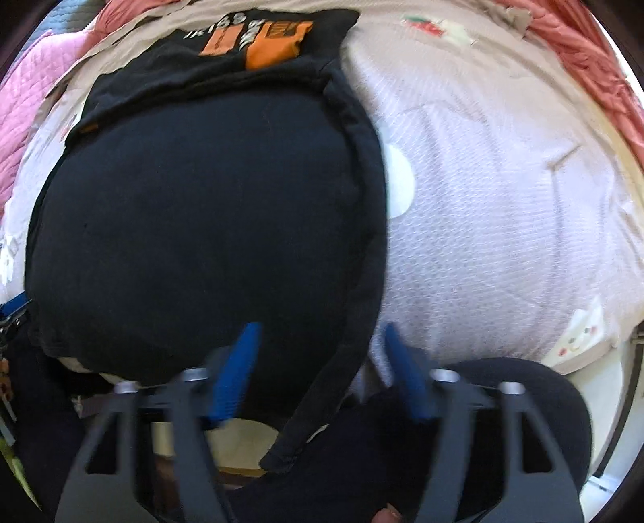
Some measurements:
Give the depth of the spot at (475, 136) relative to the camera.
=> 14.1 centimeters
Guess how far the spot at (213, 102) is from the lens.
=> 15.5 centimeters
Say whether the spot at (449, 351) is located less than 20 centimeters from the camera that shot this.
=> yes
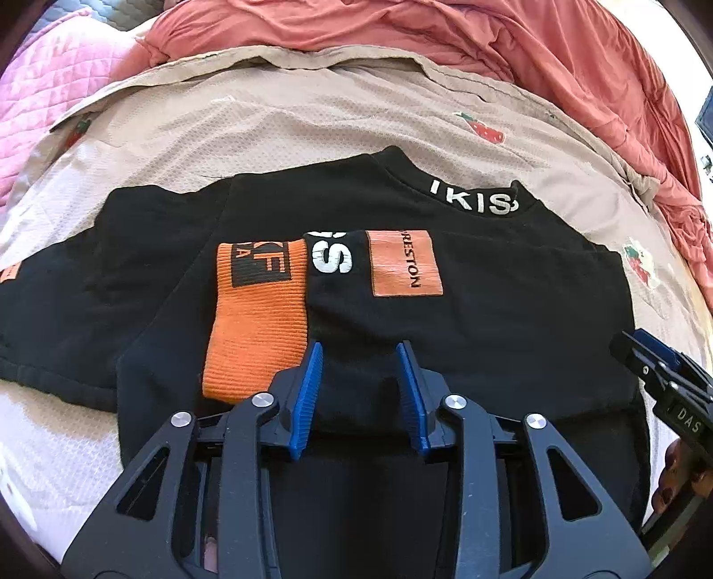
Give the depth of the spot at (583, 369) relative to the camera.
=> 14.1 centimeters
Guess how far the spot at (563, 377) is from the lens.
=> 13.8 centimeters
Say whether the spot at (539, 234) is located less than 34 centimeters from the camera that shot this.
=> yes
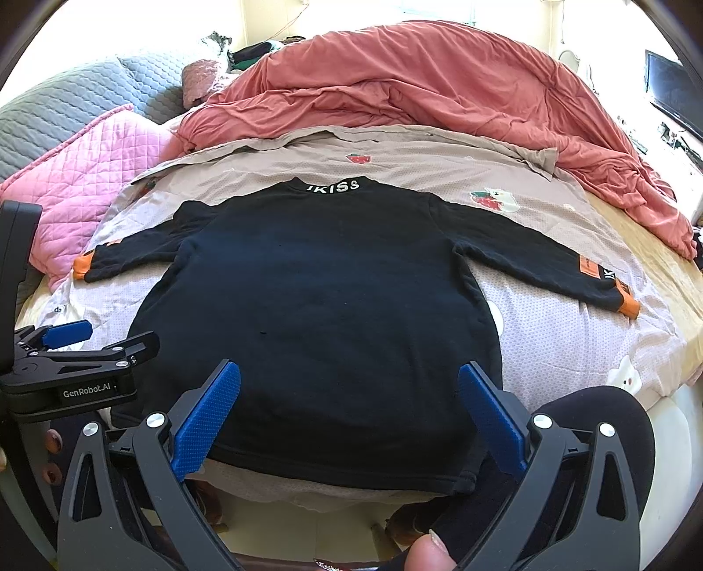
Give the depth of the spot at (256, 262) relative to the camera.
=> 32.9 centimeters
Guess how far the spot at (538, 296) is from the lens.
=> 27.9 centimeters
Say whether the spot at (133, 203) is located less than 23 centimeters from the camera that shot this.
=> no
